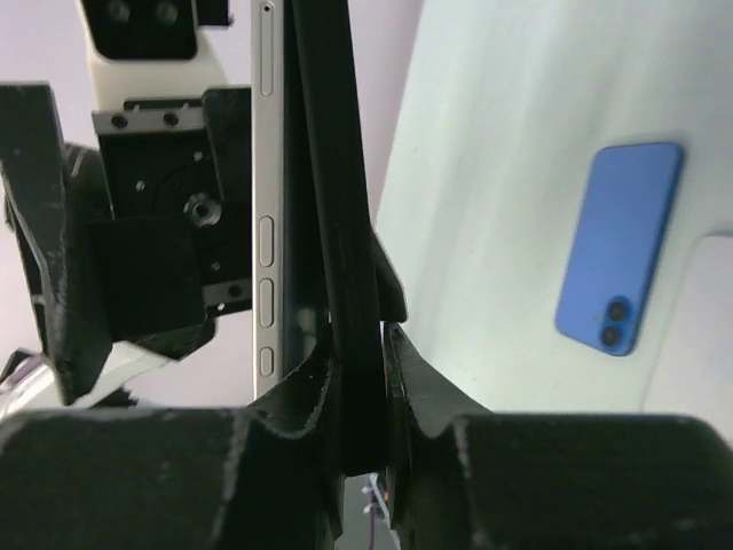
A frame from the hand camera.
Need to know the nearer one: the side buttons at [265, 303] or the spot at [493, 108].
Answer: the side buttons at [265, 303]
How far away does the phone case at [344, 206] sit from the point where this was shot? Answer in cm.
Answer: about 10.0 cm
Depth of the spot at [493, 424] from the viewer? Answer in cm.
Answer: about 3.4 cm
